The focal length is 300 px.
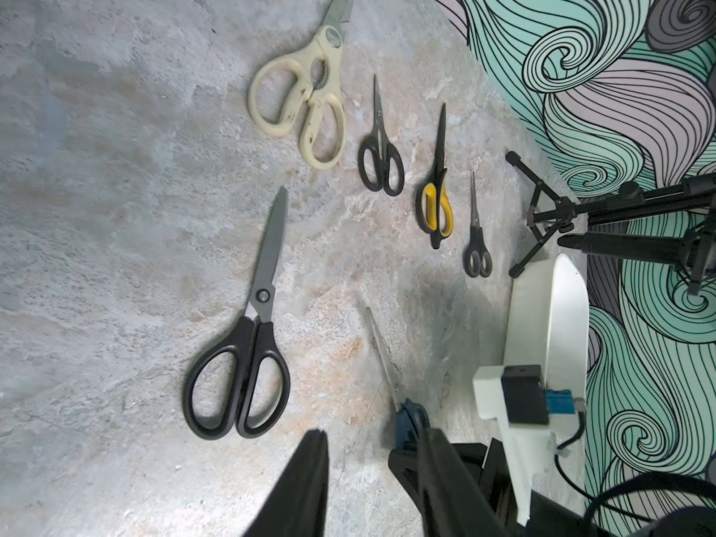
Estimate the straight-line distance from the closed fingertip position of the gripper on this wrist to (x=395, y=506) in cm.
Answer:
25.9

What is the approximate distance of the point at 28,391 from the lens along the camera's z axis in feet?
0.517

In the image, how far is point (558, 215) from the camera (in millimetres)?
461

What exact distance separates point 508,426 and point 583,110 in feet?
1.915

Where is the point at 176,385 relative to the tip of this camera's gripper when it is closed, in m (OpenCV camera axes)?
(-0.118, 0.016, 0.099)

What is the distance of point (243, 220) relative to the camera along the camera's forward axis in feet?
0.743

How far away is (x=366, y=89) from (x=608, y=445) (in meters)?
0.846

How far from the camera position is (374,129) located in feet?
1.016

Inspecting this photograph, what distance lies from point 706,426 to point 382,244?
2.501 ft

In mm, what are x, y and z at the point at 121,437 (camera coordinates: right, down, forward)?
(-133, 90, 176)

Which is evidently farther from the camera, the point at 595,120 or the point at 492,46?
the point at 595,120

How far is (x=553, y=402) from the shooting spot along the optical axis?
20.3 cm

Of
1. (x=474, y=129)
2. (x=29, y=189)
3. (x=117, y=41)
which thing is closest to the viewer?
(x=29, y=189)

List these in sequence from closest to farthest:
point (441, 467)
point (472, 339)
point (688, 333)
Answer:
1. point (441, 467)
2. point (472, 339)
3. point (688, 333)

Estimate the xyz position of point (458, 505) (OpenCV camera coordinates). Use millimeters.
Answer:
(21, 47, 62)

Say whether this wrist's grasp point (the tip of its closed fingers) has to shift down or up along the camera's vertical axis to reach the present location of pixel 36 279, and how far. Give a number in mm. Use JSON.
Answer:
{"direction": "up", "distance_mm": 47}

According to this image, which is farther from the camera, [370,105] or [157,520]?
[370,105]

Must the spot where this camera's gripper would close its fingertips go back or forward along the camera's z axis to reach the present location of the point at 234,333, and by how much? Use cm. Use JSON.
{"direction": "forward", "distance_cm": 11.6}

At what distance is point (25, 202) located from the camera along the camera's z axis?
164 millimetres

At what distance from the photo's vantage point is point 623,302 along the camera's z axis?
2.289ft

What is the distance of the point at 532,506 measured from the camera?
0.693ft

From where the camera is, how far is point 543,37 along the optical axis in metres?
0.442

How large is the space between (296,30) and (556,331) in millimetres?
562

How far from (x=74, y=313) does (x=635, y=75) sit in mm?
730

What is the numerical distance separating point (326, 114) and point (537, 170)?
48.0 centimetres

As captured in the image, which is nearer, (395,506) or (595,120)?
(395,506)

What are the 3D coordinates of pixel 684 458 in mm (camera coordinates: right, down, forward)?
(647, 350, 553)
